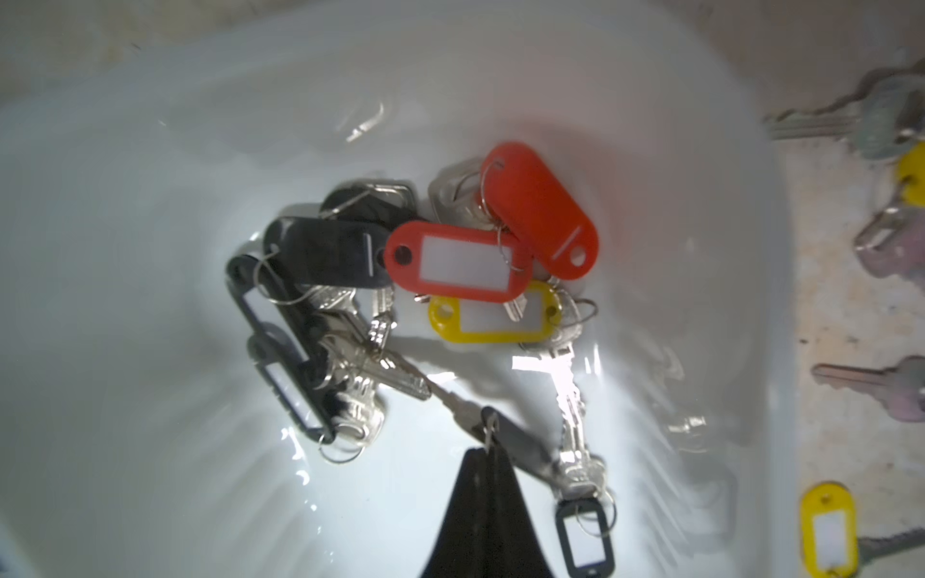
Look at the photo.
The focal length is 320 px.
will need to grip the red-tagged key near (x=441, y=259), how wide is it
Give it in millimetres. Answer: 21 mm
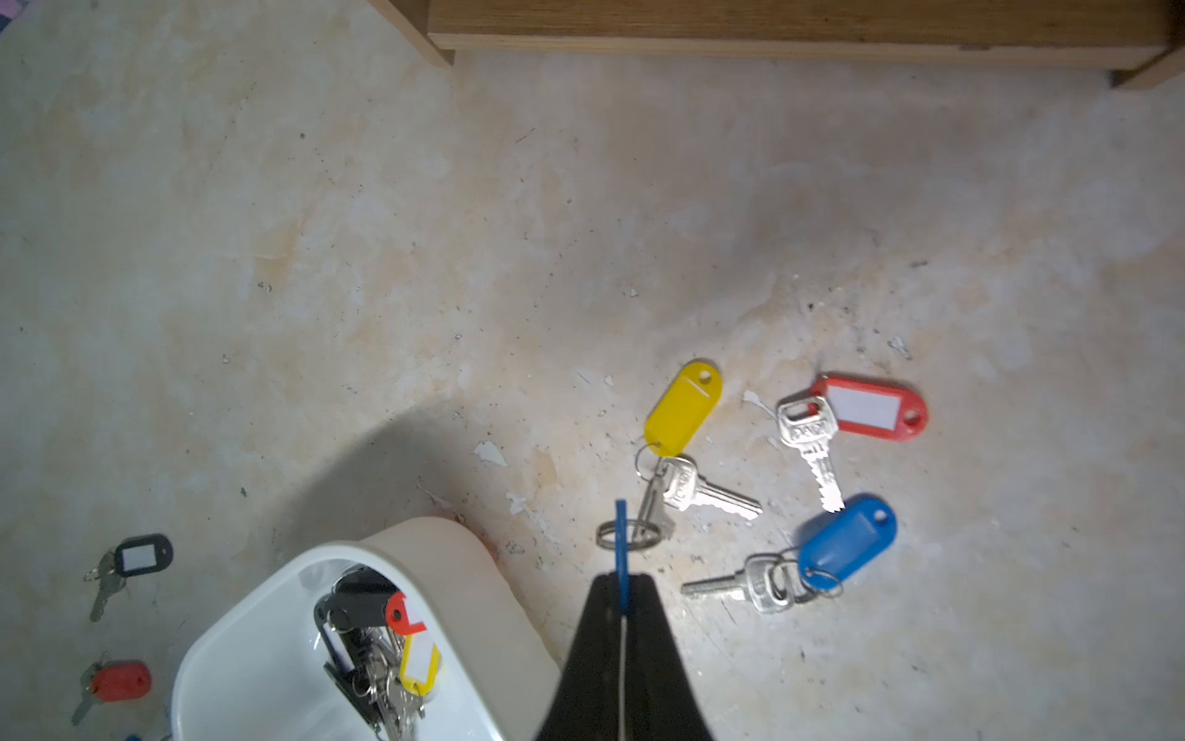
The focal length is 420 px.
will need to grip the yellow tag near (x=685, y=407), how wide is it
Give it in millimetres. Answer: 22 mm
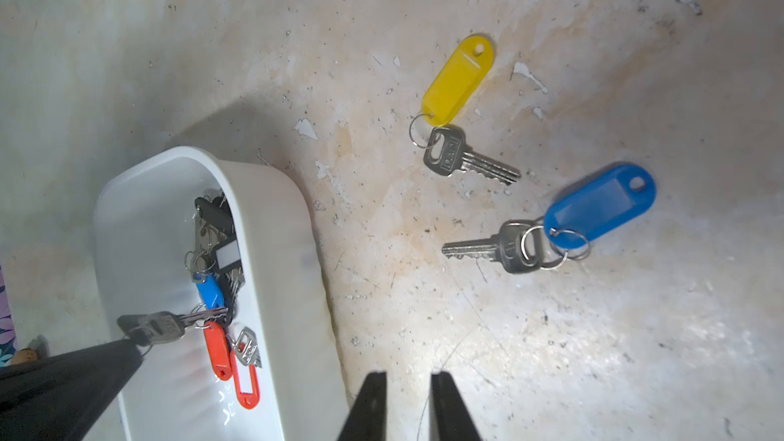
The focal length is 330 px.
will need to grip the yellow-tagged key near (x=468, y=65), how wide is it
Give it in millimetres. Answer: 20 mm
